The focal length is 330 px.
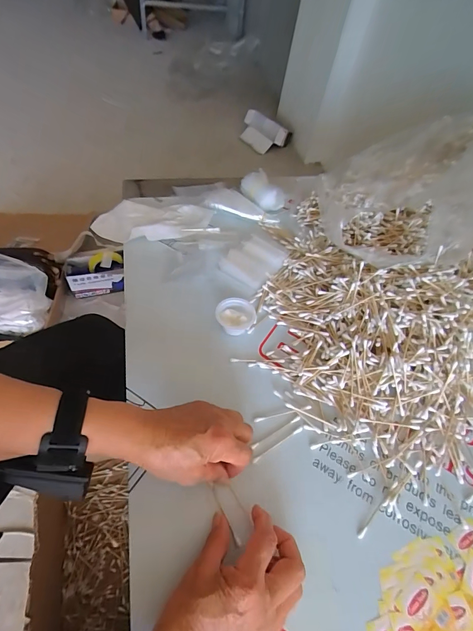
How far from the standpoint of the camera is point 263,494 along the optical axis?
0.355 m

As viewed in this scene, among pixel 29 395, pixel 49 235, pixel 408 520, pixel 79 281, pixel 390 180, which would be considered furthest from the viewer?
pixel 49 235

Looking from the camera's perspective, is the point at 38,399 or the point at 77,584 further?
the point at 77,584

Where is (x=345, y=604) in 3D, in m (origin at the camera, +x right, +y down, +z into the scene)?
(0.101, 0.268, 0.308)

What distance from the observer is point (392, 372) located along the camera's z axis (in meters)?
0.403

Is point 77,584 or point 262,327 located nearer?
point 262,327

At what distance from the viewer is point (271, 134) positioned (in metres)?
1.592

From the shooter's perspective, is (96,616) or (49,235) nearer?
(96,616)

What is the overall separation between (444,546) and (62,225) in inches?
52.98

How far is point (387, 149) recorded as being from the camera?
0.669 meters

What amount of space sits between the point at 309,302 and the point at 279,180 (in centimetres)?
34.9

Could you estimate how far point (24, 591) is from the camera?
629 mm

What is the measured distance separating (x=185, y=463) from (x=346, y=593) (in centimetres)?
19.8

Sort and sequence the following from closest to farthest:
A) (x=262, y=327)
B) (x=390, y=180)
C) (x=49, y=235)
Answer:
(x=262, y=327) → (x=390, y=180) → (x=49, y=235)

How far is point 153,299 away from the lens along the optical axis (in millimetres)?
499

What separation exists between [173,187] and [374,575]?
64.5 centimetres

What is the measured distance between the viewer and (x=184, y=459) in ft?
0.982

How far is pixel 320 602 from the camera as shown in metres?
0.308

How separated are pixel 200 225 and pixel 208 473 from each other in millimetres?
395

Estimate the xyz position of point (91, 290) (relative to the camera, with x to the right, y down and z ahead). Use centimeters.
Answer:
(-44.3, -7.7, 101.2)

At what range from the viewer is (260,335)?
1.533ft

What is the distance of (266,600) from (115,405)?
0.204 metres

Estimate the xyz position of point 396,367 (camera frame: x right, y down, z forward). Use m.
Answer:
(0.193, 0.062, 0.401)
